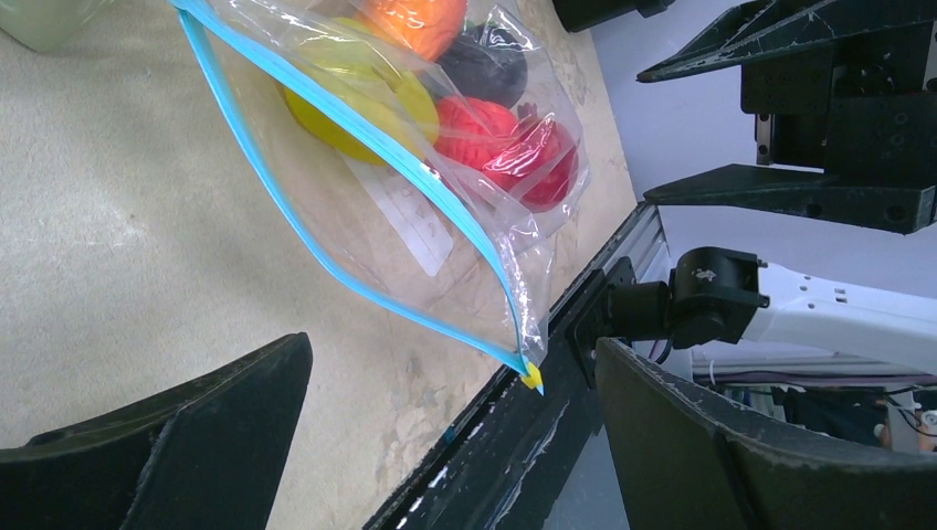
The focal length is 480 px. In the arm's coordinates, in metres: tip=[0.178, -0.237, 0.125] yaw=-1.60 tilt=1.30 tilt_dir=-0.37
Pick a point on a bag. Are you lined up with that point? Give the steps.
Bag: pixel (398, 110)
Going straight down, the gripper lands at: (259, 365)
Offset right in the image ≈ 0.002 m
Offset up in the image ≈ 0.102 m
Image right, in the arm's axes = (cos(yaw), sin(yaw)) = (cos(-1.60), sin(-1.60)) = (-0.029, -1.000)
Image up, in the arm's axes = (-sin(yaw), cos(yaw)) = (1.000, -0.029)
Move = offset right × image right + offset up × image up = 0.002 × (-0.029, -1.000) + 0.102 × (1.000, -0.029) = (0.102, -0.005) m
New position = tip + move = (0.178, -0.237) + (0.102, -0.005) = (0.280, -0.242) m
Distance to move = √(0.102² + (-0.005)²) = 0.102 m
Lined up (within 0.02 m)? 0.102 ≥ 0.02, so no
